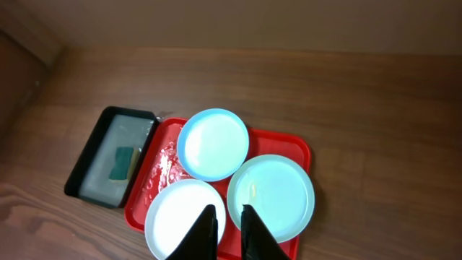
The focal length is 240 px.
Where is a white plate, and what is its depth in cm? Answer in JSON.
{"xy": [178, 204], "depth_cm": 55.3}
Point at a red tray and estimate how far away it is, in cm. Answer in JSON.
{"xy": [161, 170], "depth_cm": 61.0}
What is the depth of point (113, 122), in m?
0.715
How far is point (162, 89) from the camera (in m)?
0.736
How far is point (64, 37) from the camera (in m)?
0.925
